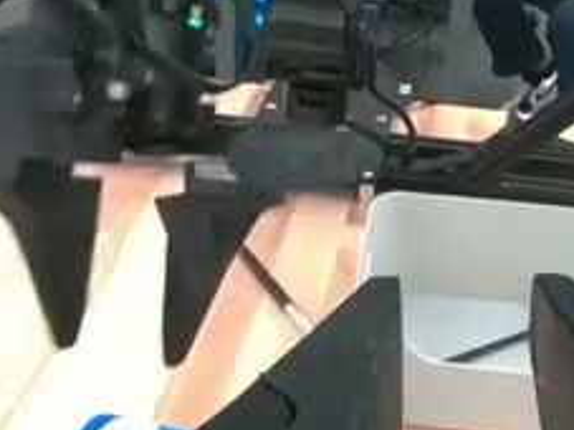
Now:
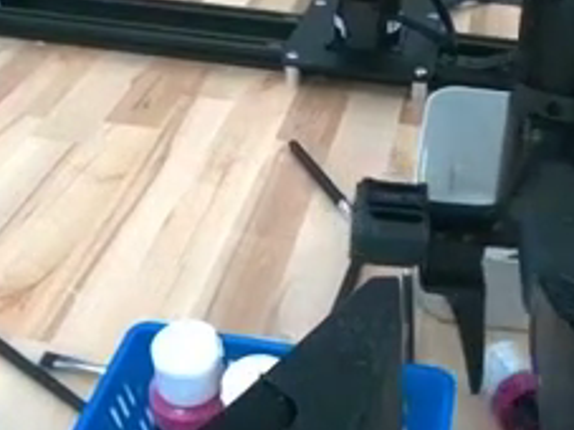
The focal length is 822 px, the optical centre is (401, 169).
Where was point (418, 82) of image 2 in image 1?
[365, 184]
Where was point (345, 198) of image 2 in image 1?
[291, 301]
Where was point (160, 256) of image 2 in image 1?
[104, 365]
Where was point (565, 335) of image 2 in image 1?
on the gripper
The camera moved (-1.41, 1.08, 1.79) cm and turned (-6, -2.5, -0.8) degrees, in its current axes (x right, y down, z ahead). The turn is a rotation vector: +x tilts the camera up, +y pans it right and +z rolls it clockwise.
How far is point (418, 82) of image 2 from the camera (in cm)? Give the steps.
Match in image 1: (365, 184)
Lens distortion: small
Without the rotation = (365, 184) rotated by (6, 2.5, 0.8) degrees = (401, 98)
Shift in x = 401 - 418 = -17 px
Pixels from centre = 401 - 401 = 0 px
Depth = (focal length · move right - pixels from centre · move ahead) / shift = (822 · (-1.41) - 0 · 1.79) / (-17) = (-1159.02 - 0) / (-17) = -1159.02 / (-17) = 68.2 cm
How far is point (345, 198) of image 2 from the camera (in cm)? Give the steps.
Match in image 1: (291, 301)
Lens distortion: small
Without the rotation = (291, 301) rotated by (6, 2.5, 0.8) degrees = (327, 212)
Shift in x = 327 - 345 = -18 px
Pixels from centre = 327 - 401 = -74 px
Depth = (focal length · move right - pixels from centre · move ahead) / shift = (822 · (-1.41) - (-74) · 1.79) / (-18) = (-1159.02 - (-132.46)) / (-18) = -1026.56 / (-18) = 57.0 cm
